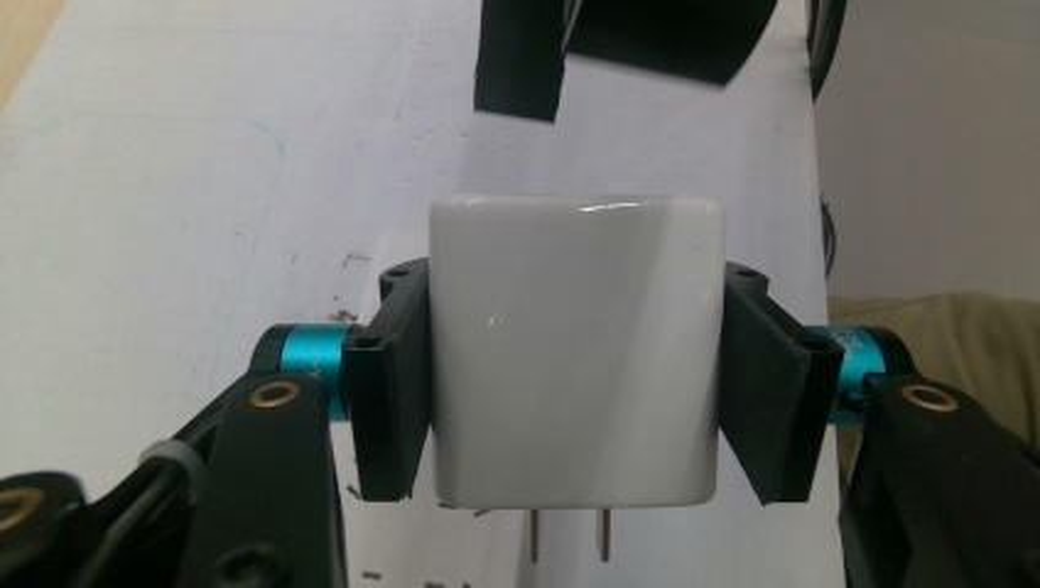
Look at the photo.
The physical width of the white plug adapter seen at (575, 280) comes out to 47 mm.
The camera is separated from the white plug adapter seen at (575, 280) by 87 mm.
